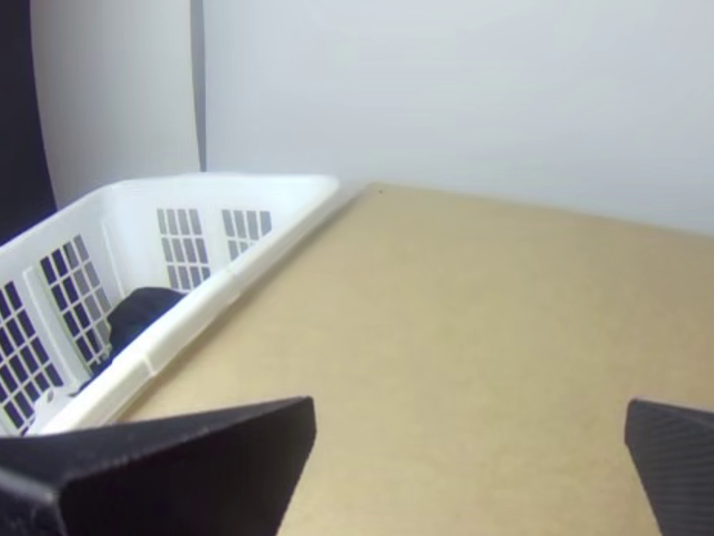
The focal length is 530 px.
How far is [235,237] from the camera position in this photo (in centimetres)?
65.4

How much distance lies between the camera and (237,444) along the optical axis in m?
0.08

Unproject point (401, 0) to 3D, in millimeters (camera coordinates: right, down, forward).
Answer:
(45, -351, 634)

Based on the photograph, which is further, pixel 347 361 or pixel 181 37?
pixel 181 37

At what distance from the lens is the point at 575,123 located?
23.69 inches

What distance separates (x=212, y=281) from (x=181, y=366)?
69 mm

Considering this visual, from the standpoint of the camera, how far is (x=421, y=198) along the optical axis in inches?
22.73

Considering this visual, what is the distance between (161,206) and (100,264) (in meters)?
0.13

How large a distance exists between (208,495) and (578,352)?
309 millimetres

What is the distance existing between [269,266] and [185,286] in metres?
0.33

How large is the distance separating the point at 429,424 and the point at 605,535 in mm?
114

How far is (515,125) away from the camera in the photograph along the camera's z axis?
0.64 metres

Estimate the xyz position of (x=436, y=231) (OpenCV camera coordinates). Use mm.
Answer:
(76, -36, 505)

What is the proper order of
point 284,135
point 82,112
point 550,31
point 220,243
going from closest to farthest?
point 550,31
point 220,243
point 284,135
point 82,112

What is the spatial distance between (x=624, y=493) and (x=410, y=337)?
0.18 meters

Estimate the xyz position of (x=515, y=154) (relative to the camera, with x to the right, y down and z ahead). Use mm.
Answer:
(201, -149, 653)

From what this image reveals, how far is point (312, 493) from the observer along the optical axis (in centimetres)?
24.5

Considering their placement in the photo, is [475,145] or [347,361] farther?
[475,145]

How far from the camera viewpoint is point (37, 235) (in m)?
0.60

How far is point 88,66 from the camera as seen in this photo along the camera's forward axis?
0.96m

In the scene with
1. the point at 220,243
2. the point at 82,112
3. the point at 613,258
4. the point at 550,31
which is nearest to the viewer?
the point at 613,258

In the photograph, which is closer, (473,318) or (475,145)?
(473,318)

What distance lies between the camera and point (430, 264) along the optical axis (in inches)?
17.55
